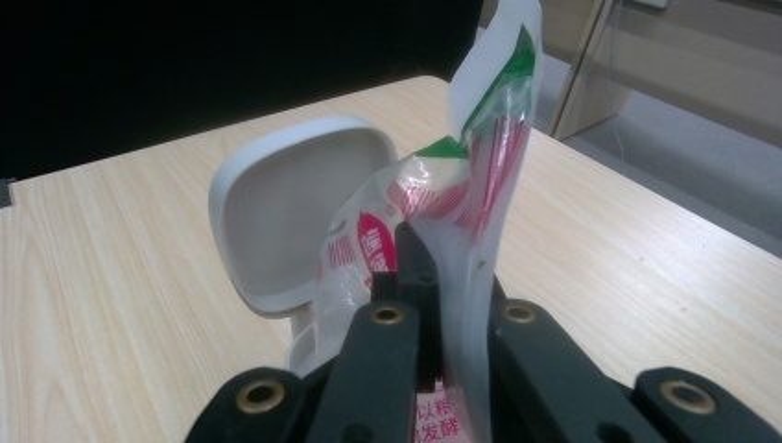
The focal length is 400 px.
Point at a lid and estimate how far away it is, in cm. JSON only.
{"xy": [283, 183], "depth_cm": 13.6}
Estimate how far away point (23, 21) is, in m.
0.359
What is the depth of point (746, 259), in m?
0.371
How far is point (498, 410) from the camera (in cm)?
6.7
